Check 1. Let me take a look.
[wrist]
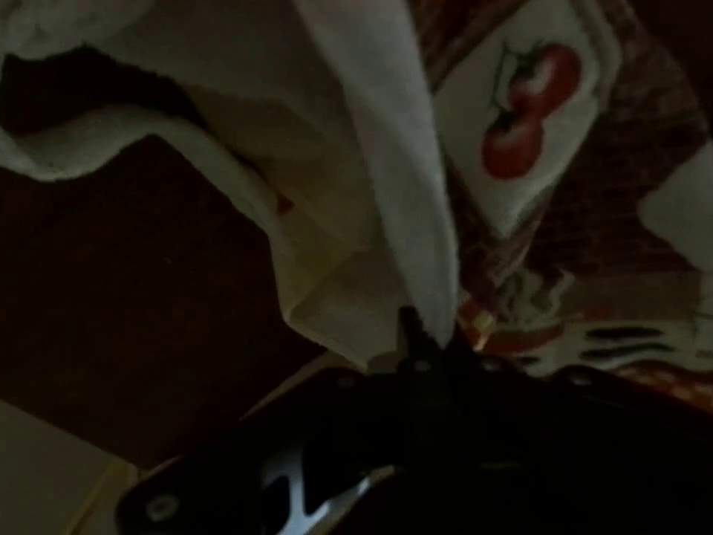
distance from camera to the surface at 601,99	17 centimetres
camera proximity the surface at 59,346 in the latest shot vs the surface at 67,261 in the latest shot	the surface at 67,261 in the latest shot
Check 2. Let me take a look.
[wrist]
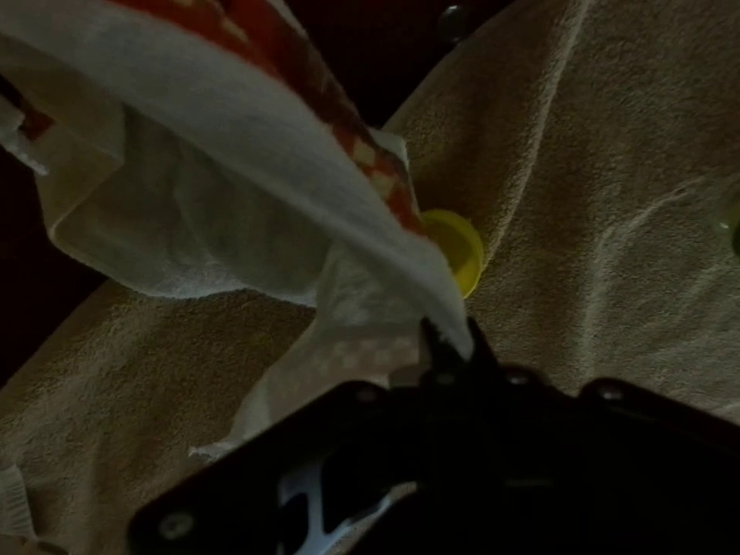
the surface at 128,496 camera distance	47 centimetres
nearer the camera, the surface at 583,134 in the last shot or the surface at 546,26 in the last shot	the surface at 546,26 in the last shot
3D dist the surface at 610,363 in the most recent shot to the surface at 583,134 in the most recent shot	23 centimetres
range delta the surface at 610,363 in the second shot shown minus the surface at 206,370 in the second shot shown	8 centimetres
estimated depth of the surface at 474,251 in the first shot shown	19 centimetres
